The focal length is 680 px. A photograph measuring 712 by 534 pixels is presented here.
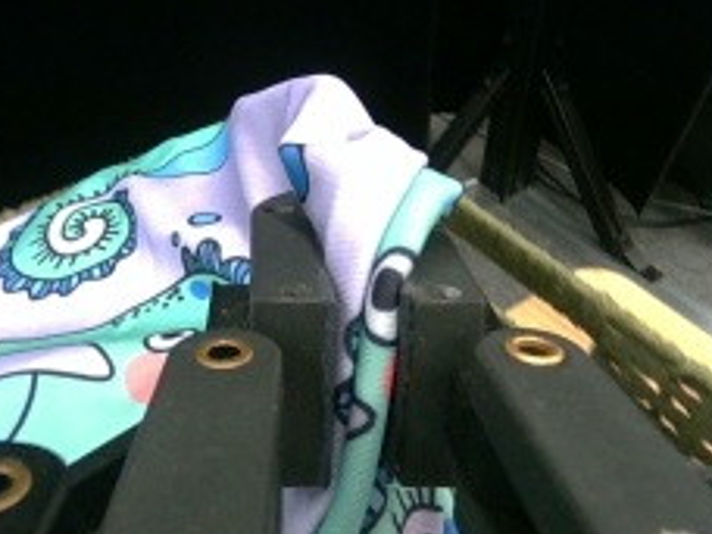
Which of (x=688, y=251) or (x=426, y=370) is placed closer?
(x=426, y=370)

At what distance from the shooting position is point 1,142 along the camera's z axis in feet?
2.413

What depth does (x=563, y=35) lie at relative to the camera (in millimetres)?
1254

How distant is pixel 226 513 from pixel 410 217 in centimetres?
5.4

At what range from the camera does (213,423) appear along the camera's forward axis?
0.207 feet

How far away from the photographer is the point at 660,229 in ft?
4.799

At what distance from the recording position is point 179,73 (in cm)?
86.8

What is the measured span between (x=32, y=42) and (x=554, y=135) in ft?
3.251

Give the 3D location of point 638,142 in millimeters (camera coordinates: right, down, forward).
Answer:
(491, -219, 1243)

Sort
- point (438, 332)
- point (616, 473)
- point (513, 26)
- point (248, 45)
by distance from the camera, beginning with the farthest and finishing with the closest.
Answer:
point (513, 26) > point (248, 45) > point (438, 332) > point (616, 473)

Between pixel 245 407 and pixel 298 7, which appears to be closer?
pixel 245 407

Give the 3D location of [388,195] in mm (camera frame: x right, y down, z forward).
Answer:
(4, -10, 100)

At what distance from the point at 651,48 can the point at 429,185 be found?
1187mm

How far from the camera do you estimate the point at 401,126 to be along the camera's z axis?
1245mm

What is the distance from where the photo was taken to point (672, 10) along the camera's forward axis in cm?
108.6

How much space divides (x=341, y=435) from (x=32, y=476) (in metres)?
0.043

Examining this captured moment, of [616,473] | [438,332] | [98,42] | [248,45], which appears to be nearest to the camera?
[616,473]

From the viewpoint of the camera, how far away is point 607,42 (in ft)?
3.919

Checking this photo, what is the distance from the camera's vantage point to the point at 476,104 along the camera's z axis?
132.7 cm

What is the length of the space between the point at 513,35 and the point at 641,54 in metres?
0.224

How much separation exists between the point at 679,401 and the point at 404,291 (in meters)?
0.172

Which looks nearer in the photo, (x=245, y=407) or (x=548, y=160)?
(x=245, y=407)

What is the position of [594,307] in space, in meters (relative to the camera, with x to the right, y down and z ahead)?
(0.077, 0.013, 0.231)
